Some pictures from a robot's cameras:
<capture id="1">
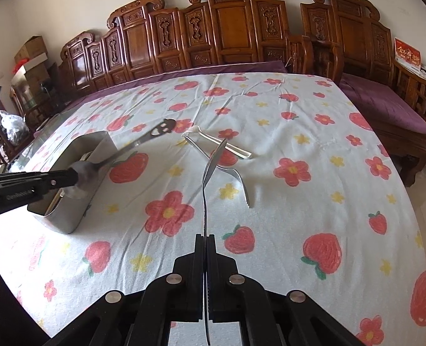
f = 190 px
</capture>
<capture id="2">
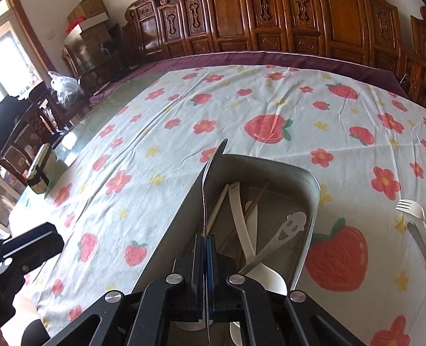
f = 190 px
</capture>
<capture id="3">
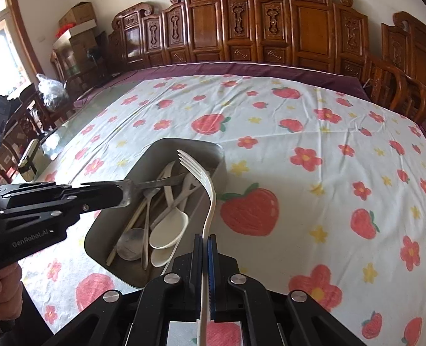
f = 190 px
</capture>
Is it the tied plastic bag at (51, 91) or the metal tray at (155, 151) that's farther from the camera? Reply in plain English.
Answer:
Between the metal tray at (155, 151) and the tied plastic bag at (51, 91), the one that lies farther from the camera is the tied plastic bag.
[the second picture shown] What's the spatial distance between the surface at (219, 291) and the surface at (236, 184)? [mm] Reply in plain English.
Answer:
The segment joining the surface at (219, 291) and the surface at (236, 184) has a length of 167 mm.
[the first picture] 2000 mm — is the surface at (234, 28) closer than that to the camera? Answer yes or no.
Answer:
Yes
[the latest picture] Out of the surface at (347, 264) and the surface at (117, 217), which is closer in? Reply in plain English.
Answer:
From the camera's viewpoint, the closer of the surface at (347, 264) and the surface at (117, 217) is the surface at (347, 264).
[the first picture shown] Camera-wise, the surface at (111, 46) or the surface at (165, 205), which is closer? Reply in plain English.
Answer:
The surface at (111, 46) and the surface at (165, 205) differ in depth, and the closer of them is the surface at (165, 205).
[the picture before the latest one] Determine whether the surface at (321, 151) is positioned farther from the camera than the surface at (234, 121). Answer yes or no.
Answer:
No
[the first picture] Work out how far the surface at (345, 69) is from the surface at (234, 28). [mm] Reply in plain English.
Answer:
The Euclidean distance from the surface at (345, 69) to the surface at (234, 28) measures 750 mm.
